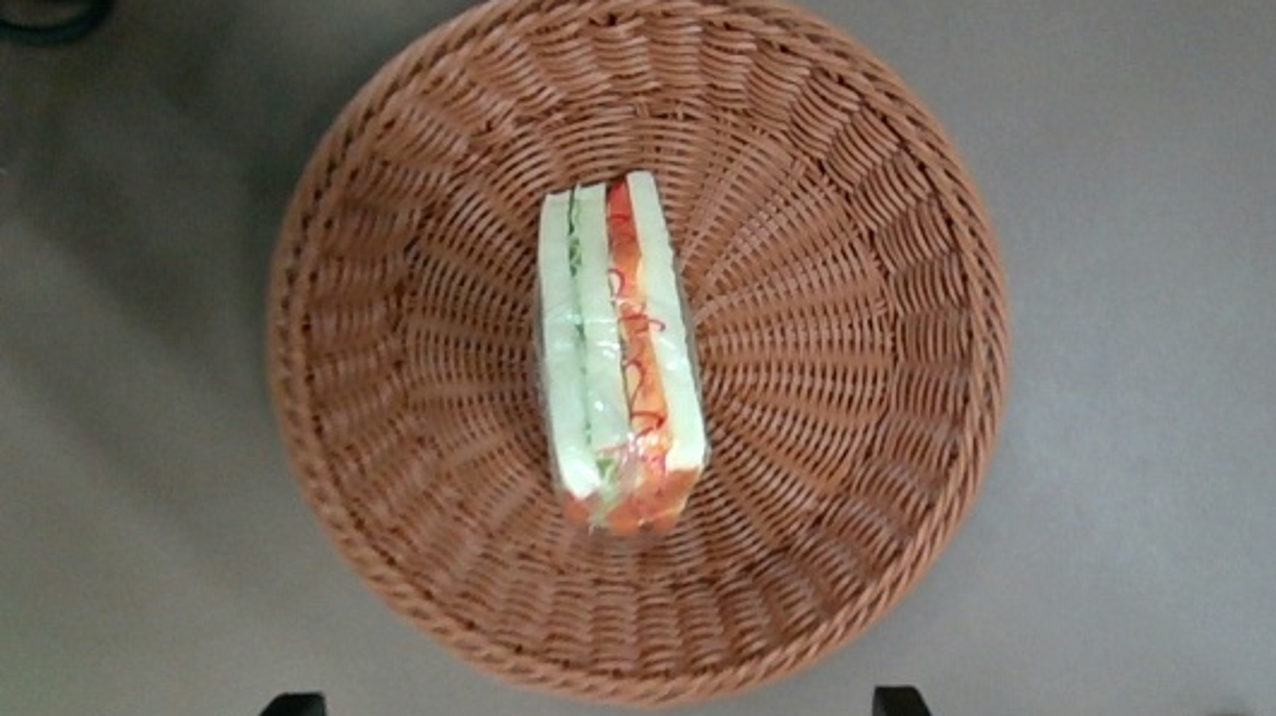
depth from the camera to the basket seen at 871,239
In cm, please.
40.8 centimetres.

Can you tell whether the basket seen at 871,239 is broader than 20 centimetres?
Yes.

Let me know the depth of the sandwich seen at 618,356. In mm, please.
325 millimetres.

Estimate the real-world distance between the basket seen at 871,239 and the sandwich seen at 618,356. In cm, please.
14.2 centimetres.

